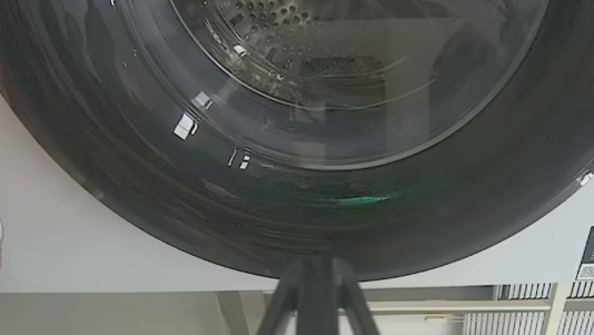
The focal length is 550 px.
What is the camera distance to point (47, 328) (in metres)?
0.83

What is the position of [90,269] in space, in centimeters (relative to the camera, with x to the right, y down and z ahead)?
(-20.6, 10.3, 54.5)

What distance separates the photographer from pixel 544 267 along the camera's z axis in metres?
0.51

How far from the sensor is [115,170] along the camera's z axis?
1.412 ft

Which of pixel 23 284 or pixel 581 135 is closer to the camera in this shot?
pixel 581 135

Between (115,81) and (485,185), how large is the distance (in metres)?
0.29

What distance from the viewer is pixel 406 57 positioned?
1.408 feet

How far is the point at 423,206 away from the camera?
43.2 cm

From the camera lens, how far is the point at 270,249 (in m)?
0.46

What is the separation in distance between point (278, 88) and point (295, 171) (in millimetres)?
73

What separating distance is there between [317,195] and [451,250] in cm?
11.7

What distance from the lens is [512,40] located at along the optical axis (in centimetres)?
39.0

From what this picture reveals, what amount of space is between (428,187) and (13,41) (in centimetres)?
32.3

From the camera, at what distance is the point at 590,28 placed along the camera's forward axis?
0.36m

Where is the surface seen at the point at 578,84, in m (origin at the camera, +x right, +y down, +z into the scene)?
(0.196, -0.058, 0.373)

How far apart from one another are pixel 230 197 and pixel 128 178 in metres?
0.08

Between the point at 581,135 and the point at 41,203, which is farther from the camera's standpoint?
the point at 41,203

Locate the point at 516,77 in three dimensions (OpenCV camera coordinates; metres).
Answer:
(0.159, -0.065, 0.392)

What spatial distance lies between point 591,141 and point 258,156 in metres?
0.25

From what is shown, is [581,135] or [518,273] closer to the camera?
[581,135]

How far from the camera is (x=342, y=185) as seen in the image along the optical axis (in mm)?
441
